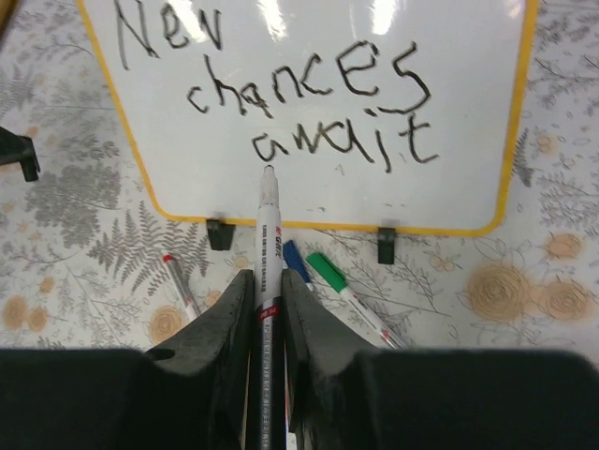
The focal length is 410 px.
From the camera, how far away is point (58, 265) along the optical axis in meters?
0.446

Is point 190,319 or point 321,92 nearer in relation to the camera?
point 321,92

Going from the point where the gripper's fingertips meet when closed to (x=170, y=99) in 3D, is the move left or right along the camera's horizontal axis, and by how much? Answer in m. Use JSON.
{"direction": "left", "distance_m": 0.091}

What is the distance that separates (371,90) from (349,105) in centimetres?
1.7

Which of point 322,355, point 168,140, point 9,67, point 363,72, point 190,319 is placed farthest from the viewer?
point 9,67

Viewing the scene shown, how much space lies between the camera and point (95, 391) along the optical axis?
31 mm

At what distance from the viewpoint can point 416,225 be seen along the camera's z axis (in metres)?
0.314

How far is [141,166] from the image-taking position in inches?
14.24

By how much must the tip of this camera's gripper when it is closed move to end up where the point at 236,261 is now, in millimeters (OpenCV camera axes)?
(-49, 14, 232)

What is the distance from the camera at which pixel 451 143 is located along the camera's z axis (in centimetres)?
27.3

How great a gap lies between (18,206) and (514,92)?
549mm

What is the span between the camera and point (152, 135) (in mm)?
339

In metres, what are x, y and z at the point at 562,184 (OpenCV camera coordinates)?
(0.197, -0.030, 0.316)

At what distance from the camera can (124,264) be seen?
1.373 feet

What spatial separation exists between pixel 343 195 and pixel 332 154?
0.115 ft

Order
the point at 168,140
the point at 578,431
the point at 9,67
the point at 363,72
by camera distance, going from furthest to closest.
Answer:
the point at 9,67, the point at 168,140, the point at 363,72, the point at 578,431

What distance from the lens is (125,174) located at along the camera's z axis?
1.477 feet

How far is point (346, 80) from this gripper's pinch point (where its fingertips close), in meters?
0.172

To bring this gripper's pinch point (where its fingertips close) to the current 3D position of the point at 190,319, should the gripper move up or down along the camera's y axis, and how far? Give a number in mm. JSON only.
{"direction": "down", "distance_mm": 68}

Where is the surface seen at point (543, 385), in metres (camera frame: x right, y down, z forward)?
(0.019, 0.013, 0.033)

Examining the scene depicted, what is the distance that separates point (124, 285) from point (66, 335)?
0.286 feet

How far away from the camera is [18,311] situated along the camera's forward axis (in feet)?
1.467

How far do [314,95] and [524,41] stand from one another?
0.409ft

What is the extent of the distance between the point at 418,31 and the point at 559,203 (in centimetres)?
17.3

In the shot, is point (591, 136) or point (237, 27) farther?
point (591, 136)

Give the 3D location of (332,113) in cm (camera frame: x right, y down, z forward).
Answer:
(2.2, -7.7, 28.5)

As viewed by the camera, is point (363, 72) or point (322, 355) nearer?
point (322, 355)
